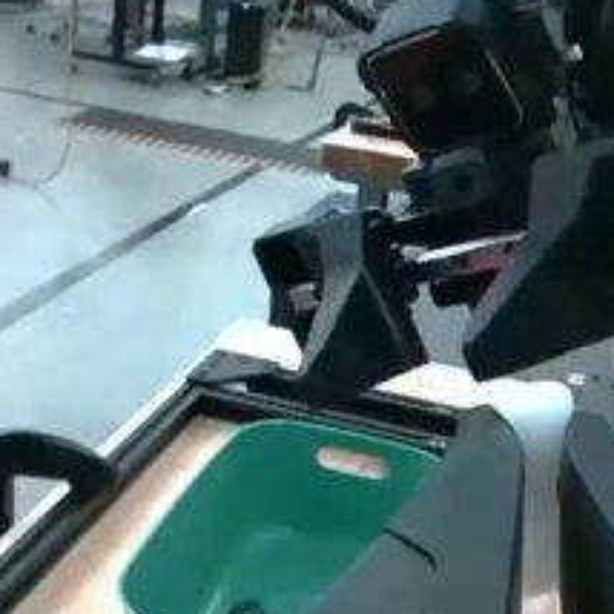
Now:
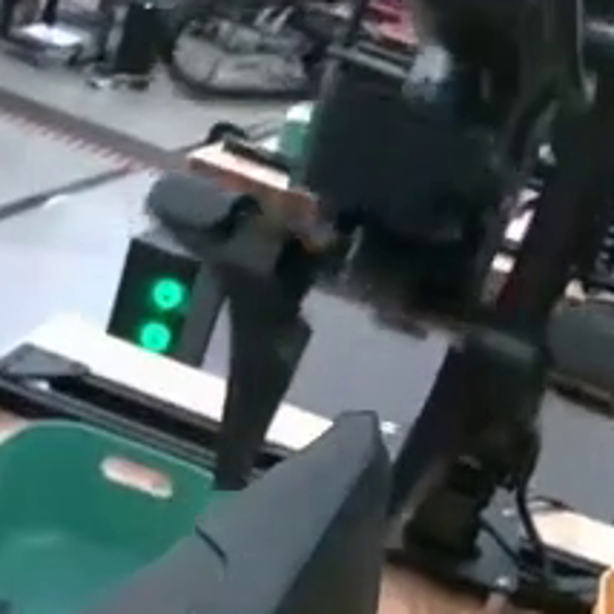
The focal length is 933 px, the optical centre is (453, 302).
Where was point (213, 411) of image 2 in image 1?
[404, 390]
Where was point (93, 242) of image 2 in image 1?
[238, 243]
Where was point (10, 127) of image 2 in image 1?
[141, 148]
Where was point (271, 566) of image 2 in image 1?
on the gripper
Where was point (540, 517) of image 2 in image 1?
out of view
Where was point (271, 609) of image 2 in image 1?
on the gripper
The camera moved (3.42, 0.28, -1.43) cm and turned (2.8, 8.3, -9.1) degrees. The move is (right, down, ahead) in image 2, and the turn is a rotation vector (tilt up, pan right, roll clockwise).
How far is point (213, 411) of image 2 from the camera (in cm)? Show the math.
In image 1: (404, 390)
Lens distortion: small
Corrected for the turn = (404, 390) rotated by (-2.8, -8.3, 9.1) degrees = (249, 418)
Disparity in x = 249 - 213 = 36 px
Pixels from centre = 249 - 453 = -204 px
Depth = (focal length * move right - pixels from centre * move ahead) / disparity = (933 * 3.42 - (-204) * (-1.43)) / 36 = (3190.86 - 291.72) / 36 = 2899.14 / 36 = 80.5 cm
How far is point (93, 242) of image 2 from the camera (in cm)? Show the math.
In image 1: (238, 243)
Lens distortion: small
Corrected for the turn = (238, 243) rotated by (-2.8, -8.3, 9.1) degrees = (100, 241)
Disparity in x = 100 - 93 = 7 px, too small to triangulate
Depth ~ 359.4 cm
